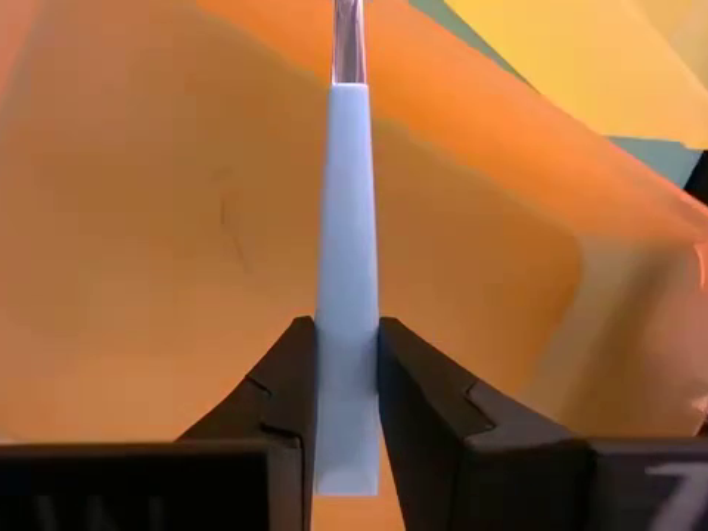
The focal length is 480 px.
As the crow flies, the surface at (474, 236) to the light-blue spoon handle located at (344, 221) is 0.110 meters.
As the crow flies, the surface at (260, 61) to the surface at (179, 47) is 0.028 meters.
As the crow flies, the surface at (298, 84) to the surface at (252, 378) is 0.125 meters.
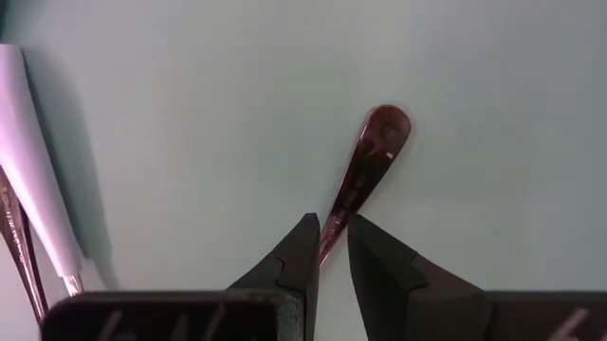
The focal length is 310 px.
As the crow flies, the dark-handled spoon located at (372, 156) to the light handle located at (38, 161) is 0.123 meters.
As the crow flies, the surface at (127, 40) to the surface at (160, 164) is 0.045 meters.
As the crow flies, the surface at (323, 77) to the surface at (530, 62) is 0.073 meters.
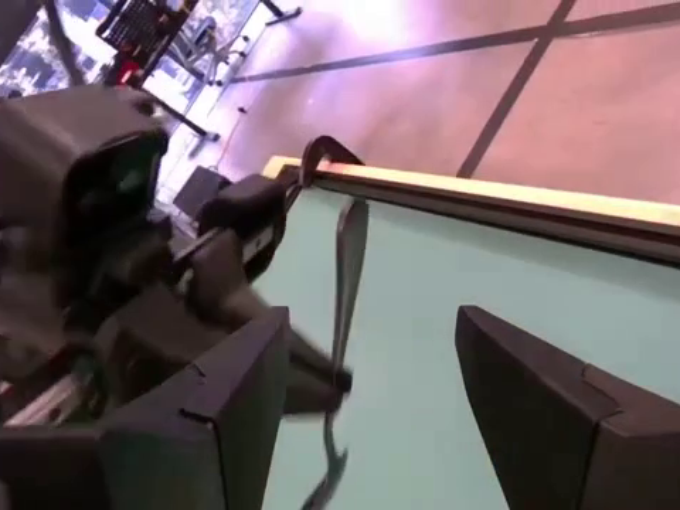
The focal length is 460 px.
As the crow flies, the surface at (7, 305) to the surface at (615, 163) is 1.373 meters.
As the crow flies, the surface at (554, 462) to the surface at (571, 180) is 1.384 meters.
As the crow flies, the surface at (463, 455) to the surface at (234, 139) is 3.628 meters.
